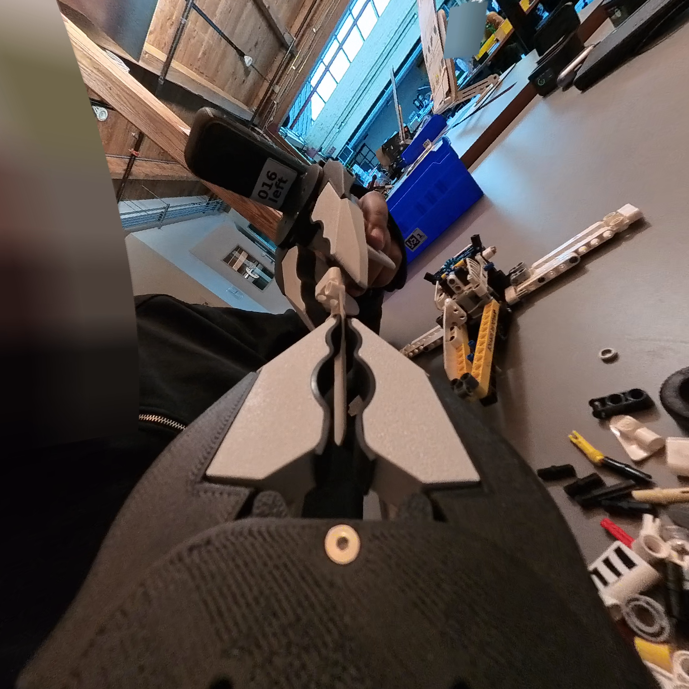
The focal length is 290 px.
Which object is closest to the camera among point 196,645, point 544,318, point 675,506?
point 196,645

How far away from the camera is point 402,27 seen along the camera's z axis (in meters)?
4.808

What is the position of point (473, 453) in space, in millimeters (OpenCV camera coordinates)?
(31, 26, 70)

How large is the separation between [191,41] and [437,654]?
5.236 m

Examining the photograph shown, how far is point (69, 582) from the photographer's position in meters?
0.182

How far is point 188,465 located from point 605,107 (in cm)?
55.2

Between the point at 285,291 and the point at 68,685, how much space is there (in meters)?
0.195

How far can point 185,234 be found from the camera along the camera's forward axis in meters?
4.486

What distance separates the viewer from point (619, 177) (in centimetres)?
25.4

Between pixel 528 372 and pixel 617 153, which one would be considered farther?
pixel 617 153

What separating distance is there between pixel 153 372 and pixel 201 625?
0.317 meters

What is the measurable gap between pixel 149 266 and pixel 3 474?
14.694 ft

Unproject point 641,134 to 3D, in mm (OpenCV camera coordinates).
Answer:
(272, -193, 265)

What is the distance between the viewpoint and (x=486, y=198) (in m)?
0.482

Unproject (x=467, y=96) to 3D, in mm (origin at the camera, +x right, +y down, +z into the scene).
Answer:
(452, -916, 1067)

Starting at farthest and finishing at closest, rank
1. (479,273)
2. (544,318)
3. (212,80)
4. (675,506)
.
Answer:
(212,80) → (479,273) → (544,318) → (675,506)

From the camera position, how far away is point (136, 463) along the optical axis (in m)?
0.242

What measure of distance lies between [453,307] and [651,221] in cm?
14.0

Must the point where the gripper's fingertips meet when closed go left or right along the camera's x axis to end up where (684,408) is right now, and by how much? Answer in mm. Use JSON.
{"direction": "right", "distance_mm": 136}

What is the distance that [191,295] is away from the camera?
4.046 m

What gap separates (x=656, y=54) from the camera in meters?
0.333

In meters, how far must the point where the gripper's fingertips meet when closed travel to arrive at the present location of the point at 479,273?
0.155

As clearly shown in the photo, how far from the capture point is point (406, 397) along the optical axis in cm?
8.6

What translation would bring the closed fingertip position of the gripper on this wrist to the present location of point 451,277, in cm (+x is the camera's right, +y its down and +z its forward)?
(9.3, -4.3, 9.7)

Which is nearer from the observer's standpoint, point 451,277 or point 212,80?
point 451,277

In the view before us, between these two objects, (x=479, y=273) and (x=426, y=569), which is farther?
(x=479, y=273)

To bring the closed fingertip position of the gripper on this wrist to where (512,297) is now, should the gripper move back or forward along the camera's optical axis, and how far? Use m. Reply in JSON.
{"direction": "forward", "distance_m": 0.094}
